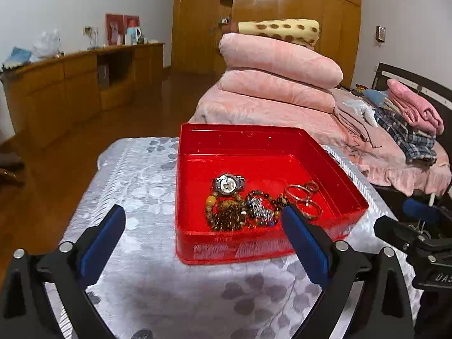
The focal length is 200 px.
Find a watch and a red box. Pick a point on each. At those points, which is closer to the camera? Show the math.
Watch: at (227, 183), depth ≈ 28.0 cm
Red box: at (272, 157), depth ≈ 38.8 cm
Compare the depths: 28.0 < 38.8
Answer: watch
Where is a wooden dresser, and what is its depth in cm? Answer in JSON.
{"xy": [53, 94], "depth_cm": 107.7}
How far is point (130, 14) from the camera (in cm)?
217.2
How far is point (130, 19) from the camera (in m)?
2.190
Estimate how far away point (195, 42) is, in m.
3.434
